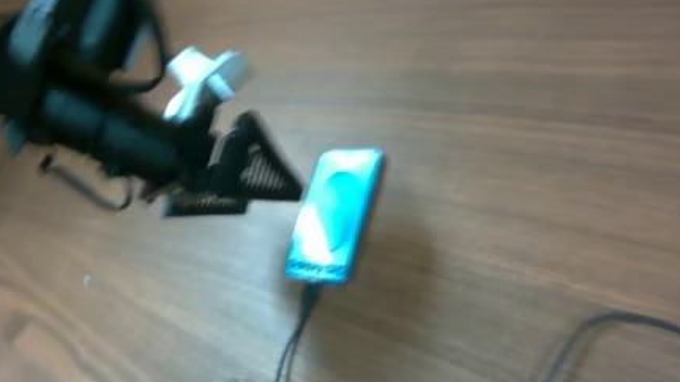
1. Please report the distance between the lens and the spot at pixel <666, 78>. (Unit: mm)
approximately 461 mm
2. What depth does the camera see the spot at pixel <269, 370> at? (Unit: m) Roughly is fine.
approximately 0.46 m
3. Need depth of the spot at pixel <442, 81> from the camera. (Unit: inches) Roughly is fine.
approximately 22 in
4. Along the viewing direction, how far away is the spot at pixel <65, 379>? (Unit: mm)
approximately 544 mm
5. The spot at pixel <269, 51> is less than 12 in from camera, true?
nope
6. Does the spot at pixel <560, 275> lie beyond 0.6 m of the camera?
nope
